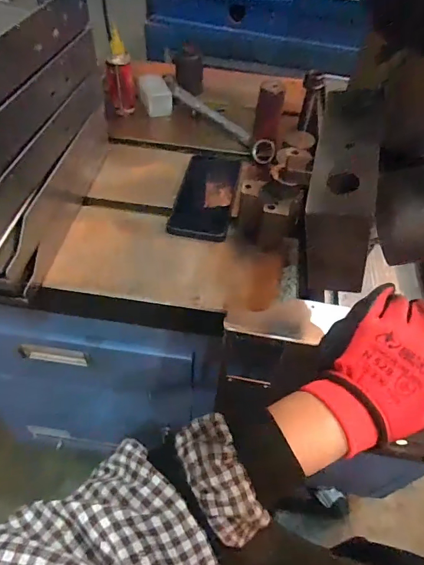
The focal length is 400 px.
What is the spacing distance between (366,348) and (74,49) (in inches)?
17.13

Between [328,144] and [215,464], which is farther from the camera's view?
[215,464]

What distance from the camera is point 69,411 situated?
2.983 ft

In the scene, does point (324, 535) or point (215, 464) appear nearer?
point (215, 464)

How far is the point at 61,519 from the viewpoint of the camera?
0.779ft

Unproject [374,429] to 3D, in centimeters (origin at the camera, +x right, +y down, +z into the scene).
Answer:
(11.4, 10.3, 28.0)

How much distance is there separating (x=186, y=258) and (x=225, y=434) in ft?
0.842

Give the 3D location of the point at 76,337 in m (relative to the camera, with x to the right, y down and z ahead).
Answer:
(-0.178, 0.073, 0.527)

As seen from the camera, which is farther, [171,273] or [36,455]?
[36,455]

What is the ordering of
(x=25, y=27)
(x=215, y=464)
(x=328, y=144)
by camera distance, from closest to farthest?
(x=328, y=144)
(x=215, y=464)
(x=25, y=27)

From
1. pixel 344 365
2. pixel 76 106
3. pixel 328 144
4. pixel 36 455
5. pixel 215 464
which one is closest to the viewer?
pixel 328 144

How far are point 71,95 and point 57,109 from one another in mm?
37

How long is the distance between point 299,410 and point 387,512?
930 mm

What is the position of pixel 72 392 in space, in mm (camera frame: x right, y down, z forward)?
(-311, 246, 895)

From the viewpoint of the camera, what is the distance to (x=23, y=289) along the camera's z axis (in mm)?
420

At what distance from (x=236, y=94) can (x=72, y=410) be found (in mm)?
856

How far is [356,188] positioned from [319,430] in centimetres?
19.4

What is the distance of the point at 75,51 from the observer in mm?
450

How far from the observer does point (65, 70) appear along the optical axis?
437 mm

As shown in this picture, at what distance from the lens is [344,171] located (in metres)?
0.146

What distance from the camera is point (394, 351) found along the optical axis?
0.301 m

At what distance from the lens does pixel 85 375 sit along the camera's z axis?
2.932ft

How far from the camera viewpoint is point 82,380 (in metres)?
0.891
